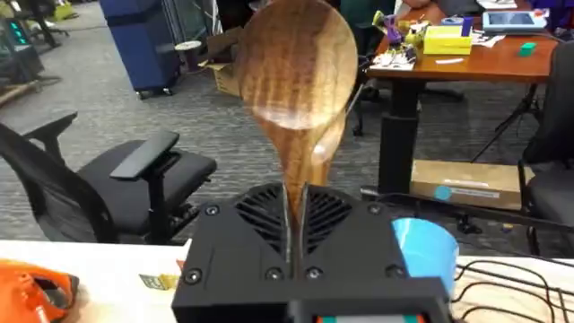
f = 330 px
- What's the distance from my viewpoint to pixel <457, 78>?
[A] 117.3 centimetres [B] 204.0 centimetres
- [A] 117.3 centimetres
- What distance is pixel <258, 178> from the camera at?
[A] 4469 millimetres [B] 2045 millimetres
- [B] 2045 millimetres
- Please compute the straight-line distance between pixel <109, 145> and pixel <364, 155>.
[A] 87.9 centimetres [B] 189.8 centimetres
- [B] 189.8 centimetres
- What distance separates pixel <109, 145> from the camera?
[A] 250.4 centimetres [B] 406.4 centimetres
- [A] 250.4 centimetres
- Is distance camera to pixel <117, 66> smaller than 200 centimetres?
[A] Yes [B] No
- [B] No
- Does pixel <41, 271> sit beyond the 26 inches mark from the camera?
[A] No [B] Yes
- [A] No
